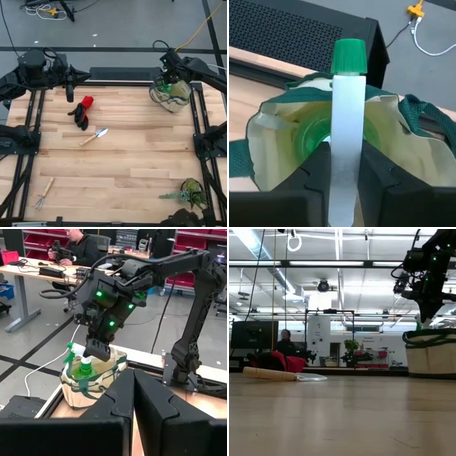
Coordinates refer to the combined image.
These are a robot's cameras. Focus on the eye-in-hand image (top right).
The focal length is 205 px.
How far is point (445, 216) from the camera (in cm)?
3.6
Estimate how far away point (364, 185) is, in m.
0.080
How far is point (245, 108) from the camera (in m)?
0.292
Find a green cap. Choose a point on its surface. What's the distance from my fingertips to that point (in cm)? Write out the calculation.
Where the fingertips would meet: pixel (341, 150), depth ~ 10.9 cm
Green cap: pixel (348, 58), depth ~ 8.8 cm
Forward = object depth - fingertip depth = 8.8 - 10.9 = -2.1 cm
Right of the fingertips ~ 0.1 cm
Down from the fingertips ~ -4.3 cm
Distance = sqrt(forward**2 + right**2 + down**2) = sqrt((-2.1)**2 + 0.1**2 + (-4.3)**2) = 4.8 cm
